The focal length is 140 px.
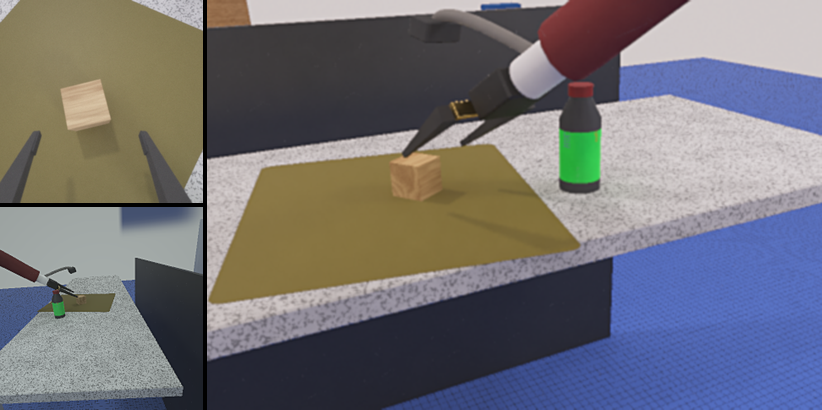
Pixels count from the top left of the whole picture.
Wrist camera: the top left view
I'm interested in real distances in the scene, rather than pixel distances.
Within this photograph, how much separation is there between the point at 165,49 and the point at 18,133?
0.779 ft

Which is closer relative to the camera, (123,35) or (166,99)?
(166,99)

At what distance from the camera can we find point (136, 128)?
0.186m

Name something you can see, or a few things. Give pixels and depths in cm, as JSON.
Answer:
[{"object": "block", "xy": [85, 105], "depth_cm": 14.7}]

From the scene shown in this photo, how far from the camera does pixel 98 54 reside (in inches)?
8.33

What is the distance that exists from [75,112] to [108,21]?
0.162 meters

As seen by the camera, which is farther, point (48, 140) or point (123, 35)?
point (123, 35)

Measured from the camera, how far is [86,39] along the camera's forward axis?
0.218m

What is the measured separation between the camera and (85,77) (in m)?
0.203

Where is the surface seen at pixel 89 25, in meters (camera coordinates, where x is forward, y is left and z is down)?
(0.224, 0.020, -0.120)

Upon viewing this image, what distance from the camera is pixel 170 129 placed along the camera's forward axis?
18.5cm

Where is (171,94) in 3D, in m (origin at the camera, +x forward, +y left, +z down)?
(0.196, -0.093, -0.009)

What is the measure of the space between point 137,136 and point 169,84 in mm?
83

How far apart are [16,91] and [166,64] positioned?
0.220 metres

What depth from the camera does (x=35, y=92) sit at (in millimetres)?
198

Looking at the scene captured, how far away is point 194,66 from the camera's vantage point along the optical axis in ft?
0.672

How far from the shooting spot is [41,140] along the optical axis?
0.599 ft
